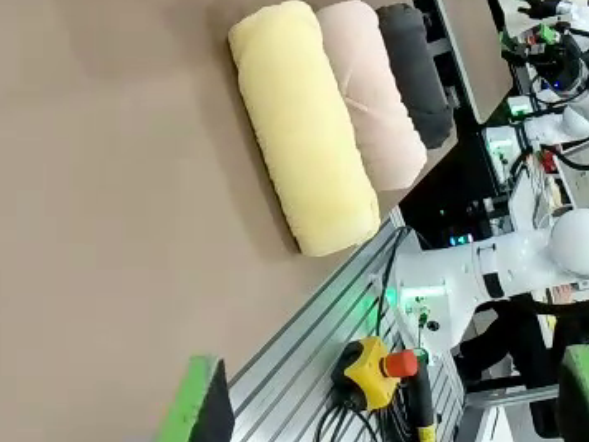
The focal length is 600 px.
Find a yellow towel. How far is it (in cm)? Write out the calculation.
Location: (296, 108)
Opposite edges: (263, 8), (343, 247)
Span in the image = √((343 - 263)² + (247 - 8)²) = 252 px
Actual span ≈ 20.8 cm
Depth = focal length × actual span / span in the image = 600 × 20.8 / 252 = 49.5 cm
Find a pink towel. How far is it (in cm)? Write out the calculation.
Location: (392, 149)
Opposite edges: (342, 2), (405, 188)
Span in the image = √((405 - 342)² + (188 - 2)²) = 196 px
Actual span ≈ 21.9 cm
Depth = focal length × actual span / span in the image = 600 × 21.9 / 196 = 67.0 cm
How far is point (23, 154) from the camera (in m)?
0.282
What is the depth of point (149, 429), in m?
0.316
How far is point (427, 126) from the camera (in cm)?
82.5
